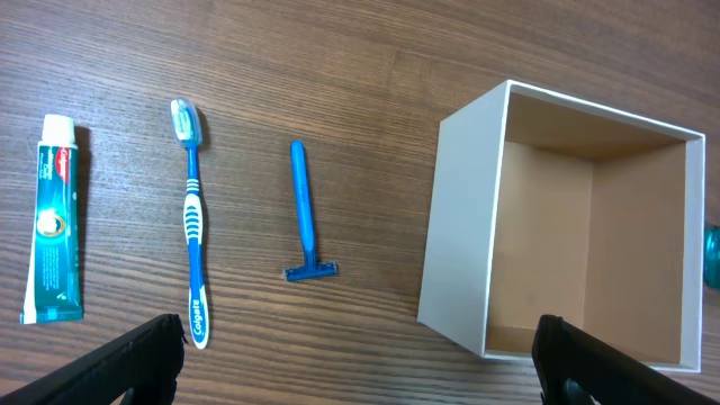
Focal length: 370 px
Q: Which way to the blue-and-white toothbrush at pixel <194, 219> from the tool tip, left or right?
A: Left.
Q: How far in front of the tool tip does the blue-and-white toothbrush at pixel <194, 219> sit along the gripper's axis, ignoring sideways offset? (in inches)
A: 7 inches.
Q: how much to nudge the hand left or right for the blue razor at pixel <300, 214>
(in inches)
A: Left: 2 inches.
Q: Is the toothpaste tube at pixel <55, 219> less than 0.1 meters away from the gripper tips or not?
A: No.
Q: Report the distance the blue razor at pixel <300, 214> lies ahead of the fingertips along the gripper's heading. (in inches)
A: 7 inches.
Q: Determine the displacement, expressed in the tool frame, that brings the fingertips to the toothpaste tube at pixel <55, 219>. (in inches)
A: Left: 8 inches, down: 2 inches and forward: 6 inches.
